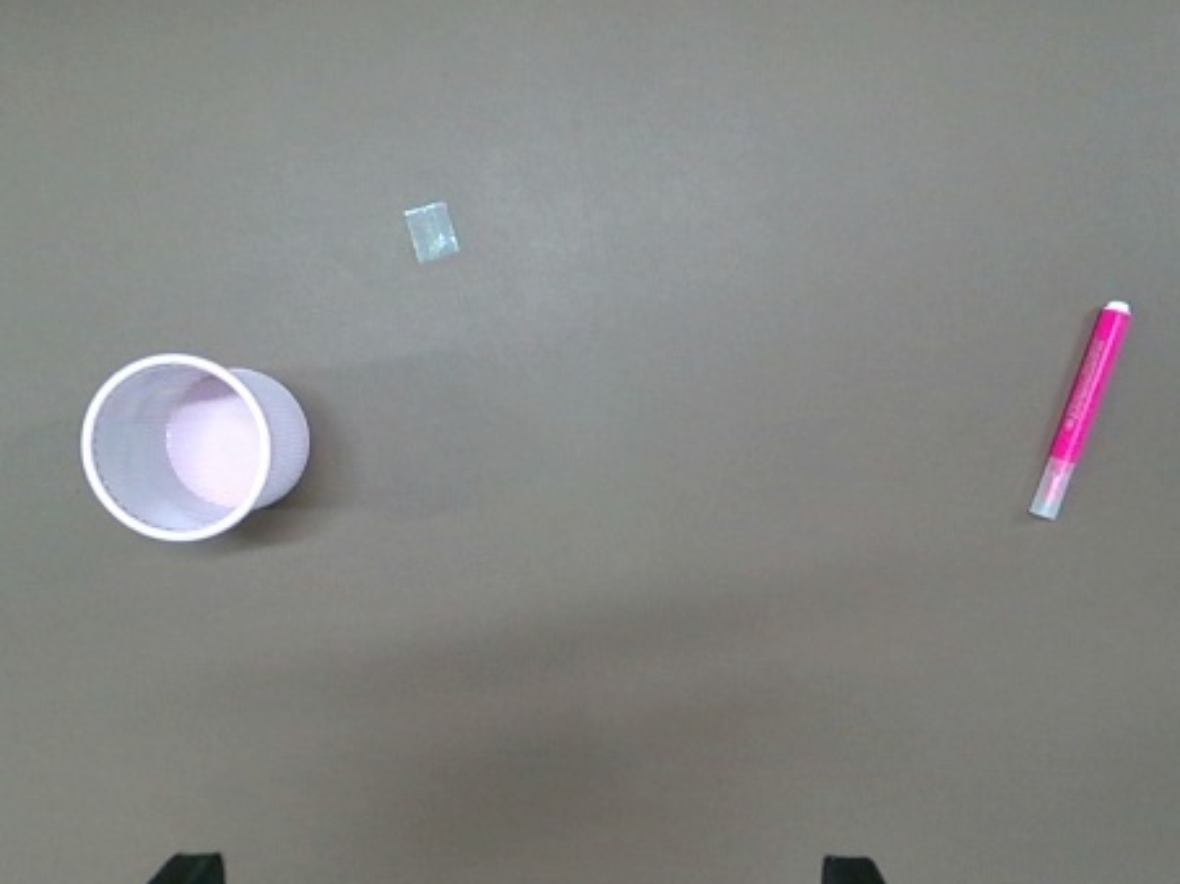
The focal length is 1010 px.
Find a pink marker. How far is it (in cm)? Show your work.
Location: (1105, 344)
Edge pixels: (1043, 518), (1120, 303)
Size in the image = √((1120 - 1043)² + (518 - 303)²) = 228 px
Physical size ≈ 13.2 cm
Depth = focal length · physical size / size in the image = 1010 · 13.2 / 228 = 58.5 cm
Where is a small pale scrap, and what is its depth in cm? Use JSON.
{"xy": [435, 240], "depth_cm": 56.5}
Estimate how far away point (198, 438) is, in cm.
56.5
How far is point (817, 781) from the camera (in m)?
0.61
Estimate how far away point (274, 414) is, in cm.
51.6
